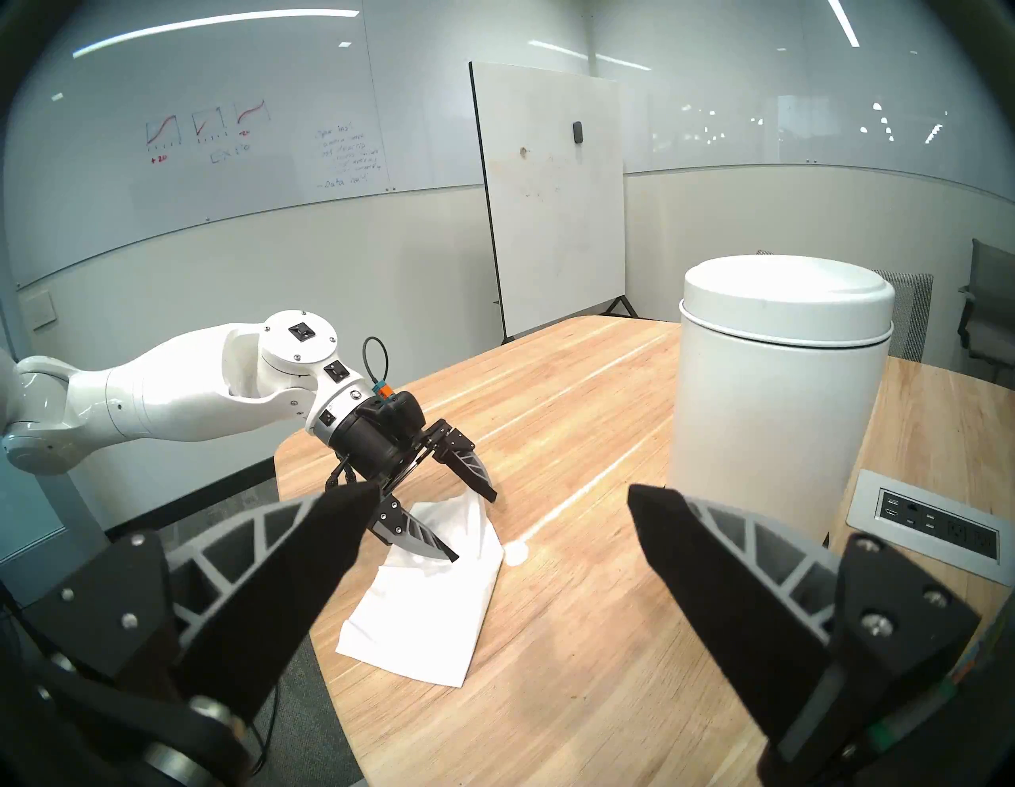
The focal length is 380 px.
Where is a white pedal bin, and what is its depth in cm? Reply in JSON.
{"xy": [769, 384], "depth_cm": 25.4}
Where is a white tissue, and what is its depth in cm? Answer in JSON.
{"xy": [423, 621], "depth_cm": 33.6}
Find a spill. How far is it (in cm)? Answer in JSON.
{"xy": [514, 552], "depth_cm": 40.1}
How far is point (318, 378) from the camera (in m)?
0.37
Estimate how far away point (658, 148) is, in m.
2.48
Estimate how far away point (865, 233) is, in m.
1.75
